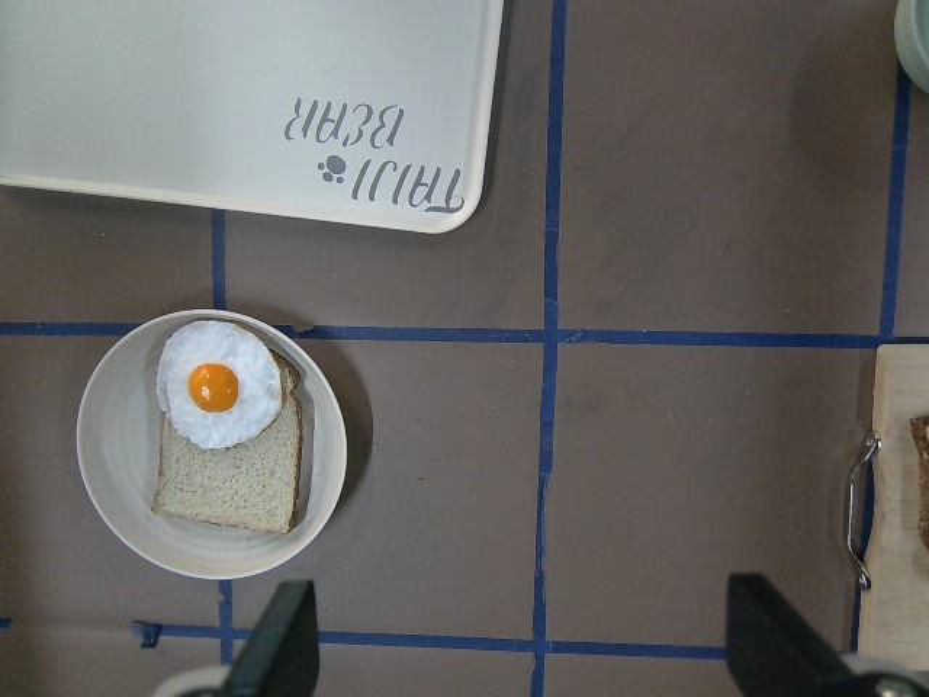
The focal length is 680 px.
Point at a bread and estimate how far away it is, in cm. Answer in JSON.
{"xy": [240, 485], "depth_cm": 49.6}
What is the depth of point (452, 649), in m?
0.521
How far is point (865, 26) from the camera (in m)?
0.454
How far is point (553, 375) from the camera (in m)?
0.493
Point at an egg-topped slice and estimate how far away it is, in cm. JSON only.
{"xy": [218, 385], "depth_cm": 47.5}
